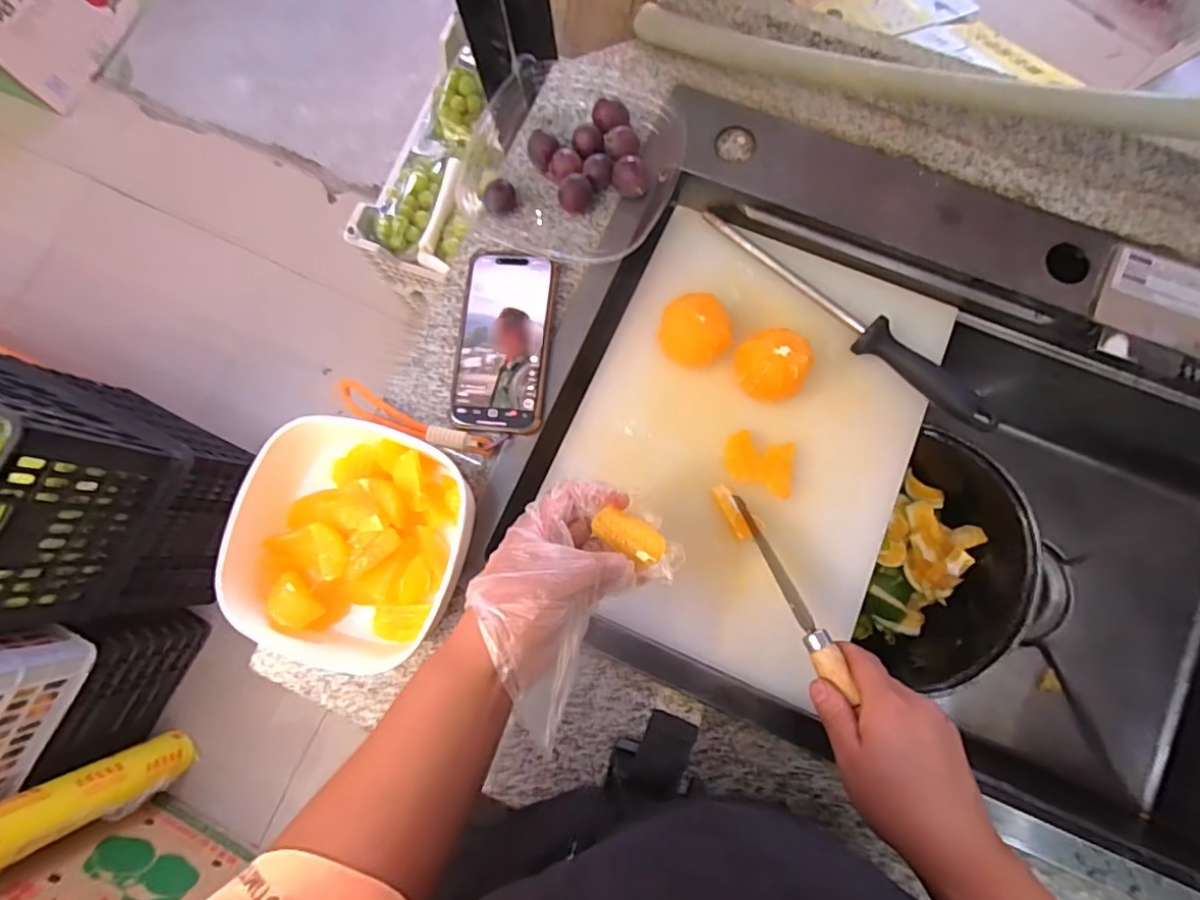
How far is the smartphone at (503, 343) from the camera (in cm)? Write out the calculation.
Edges: (514, 252), (494, 433)
Real size across the view ≈ 15.1 cm
Size in pixels = sqrt((514 - 494)^2 + (433 - 252)^2) = 182 px
Focal length ≈ 570 px
Distance from the camera = focal length * real size / size in pixels = 570 * 15.1 / 182 = 47.3 cm
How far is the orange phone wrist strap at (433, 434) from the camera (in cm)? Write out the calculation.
Edges: (337, 391), (492, 455)
Real size across the view ≈ 14.0 cm
Size in pixels = sqrt((492 - 337)^2 + (455 - 391)^2) = 168 px
Distance from the camera = focal length * real size / size in pixels = 570 * 14.0 / 168 = 47.5 cm
